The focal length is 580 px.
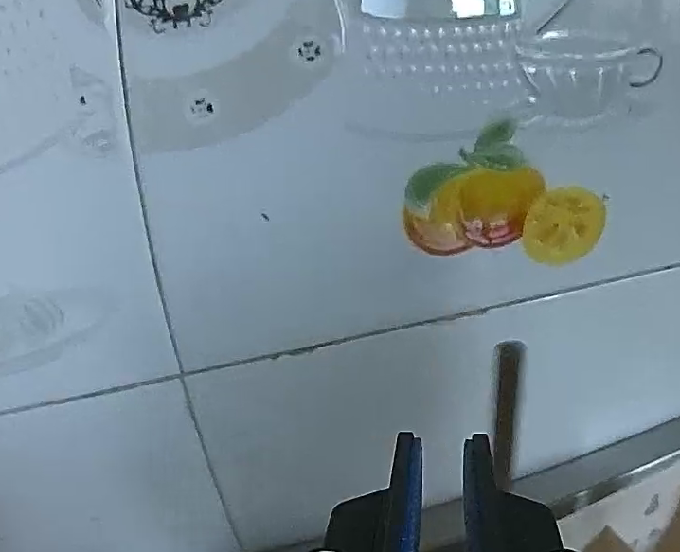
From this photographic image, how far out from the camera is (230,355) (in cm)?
23.3

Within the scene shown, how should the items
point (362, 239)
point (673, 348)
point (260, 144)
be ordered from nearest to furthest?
point (260, 144), point (362, 239), point (673, 348)

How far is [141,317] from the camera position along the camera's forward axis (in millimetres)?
218

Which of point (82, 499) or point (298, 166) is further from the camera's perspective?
point (82, 499)

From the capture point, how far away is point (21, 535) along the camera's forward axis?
0.779ft

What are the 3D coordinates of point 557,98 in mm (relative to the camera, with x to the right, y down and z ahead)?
(89, -76, 226)

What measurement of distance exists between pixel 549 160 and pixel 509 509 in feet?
0.59

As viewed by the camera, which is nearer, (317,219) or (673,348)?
(317,219)

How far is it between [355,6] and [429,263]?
0.353 feet

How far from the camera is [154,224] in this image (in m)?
0.21

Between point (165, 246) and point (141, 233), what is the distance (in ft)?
0.03

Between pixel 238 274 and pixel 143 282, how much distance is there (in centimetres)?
3.7

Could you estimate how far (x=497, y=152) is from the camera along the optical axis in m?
0.23

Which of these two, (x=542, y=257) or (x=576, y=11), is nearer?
(x=576, y=11)

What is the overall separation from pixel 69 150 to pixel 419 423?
192mm

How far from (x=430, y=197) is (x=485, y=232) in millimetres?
30

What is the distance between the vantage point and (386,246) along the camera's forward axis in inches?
9.14

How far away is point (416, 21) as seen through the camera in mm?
203

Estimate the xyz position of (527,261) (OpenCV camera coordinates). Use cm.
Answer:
(8.3, -0.7, 25.0)

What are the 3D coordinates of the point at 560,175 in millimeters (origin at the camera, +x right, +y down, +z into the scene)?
(94, -45, 239)

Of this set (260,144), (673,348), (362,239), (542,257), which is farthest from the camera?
(673,348)

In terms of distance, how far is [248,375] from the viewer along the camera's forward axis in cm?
23.8

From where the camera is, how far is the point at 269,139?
207mm
